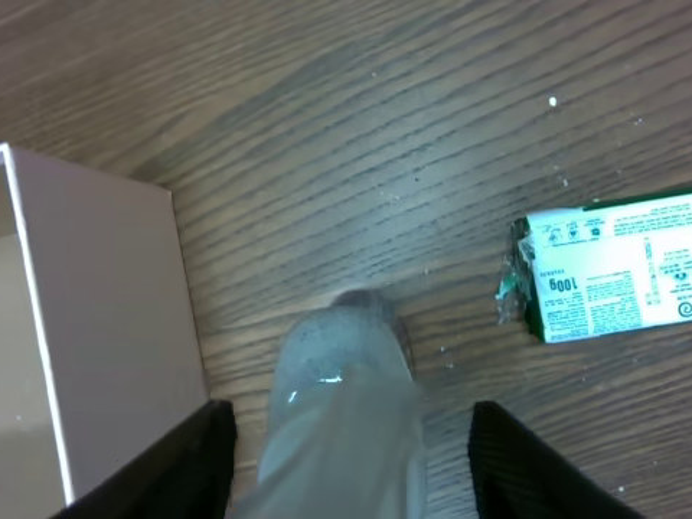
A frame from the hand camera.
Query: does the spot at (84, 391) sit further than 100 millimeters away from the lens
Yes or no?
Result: Yes
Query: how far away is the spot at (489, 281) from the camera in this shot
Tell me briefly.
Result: Depth: 229 millimeters.
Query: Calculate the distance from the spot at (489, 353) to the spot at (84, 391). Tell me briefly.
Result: Close to 174 millimeters.
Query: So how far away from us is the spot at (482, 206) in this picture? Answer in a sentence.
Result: That's 230 millimeters.
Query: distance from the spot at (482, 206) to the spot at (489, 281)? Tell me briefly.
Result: Close to 37 millimeters.
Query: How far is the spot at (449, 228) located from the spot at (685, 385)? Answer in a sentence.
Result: I get 130 millimeters.
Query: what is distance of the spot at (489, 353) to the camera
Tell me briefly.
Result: Estimated at 228 millimeters.
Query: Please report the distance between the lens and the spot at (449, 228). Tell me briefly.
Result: 233 millimeters.
